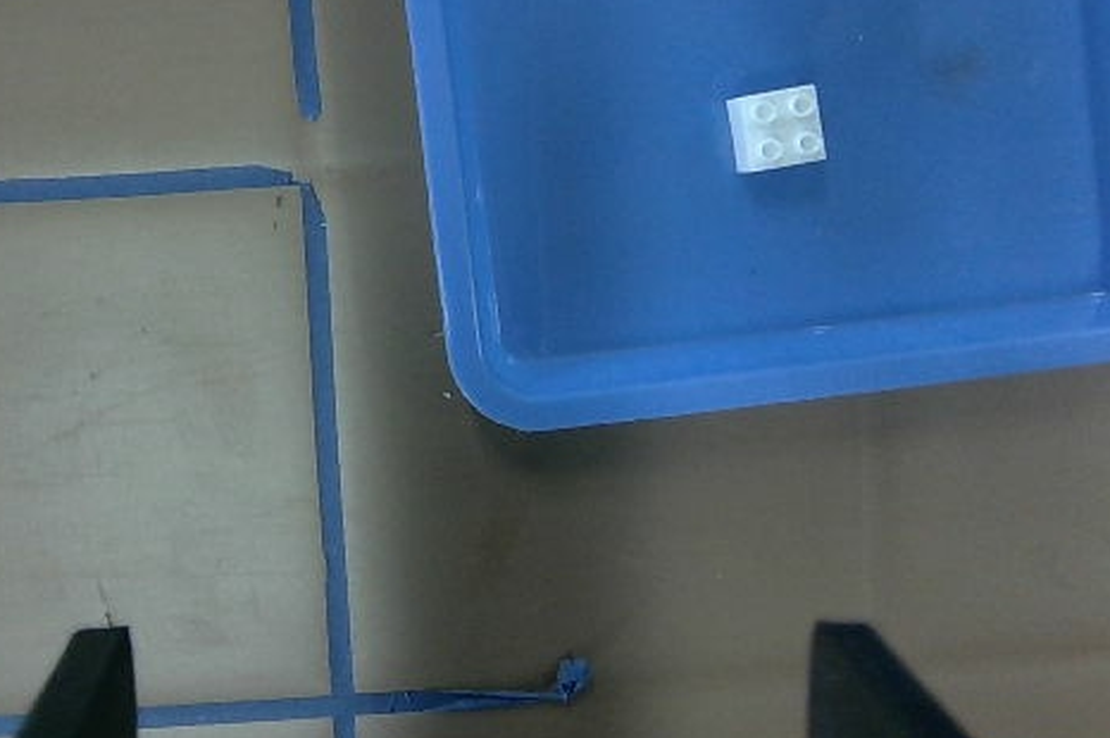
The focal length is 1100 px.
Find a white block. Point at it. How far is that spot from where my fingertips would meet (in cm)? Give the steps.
Where the fingertips would meet: pixel (477, 635), depth ≈ 16.0 cm
White block: pixel (775, 127), depth ≈ 46.3 cm
Forward = object depth − fingertip depth = 46.3 − 16.0 = 30.3 cm
Right of the fingertips ≈ 14.8 cm
Down from the fingertips ≈ -10.3 cm
Distance = √(forward² + right² + down²) = √(30.3² + 14.8² + (-10.3)²) = 35.3 cm
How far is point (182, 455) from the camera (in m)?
0.493
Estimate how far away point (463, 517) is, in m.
0.495
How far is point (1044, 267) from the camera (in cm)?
48.7
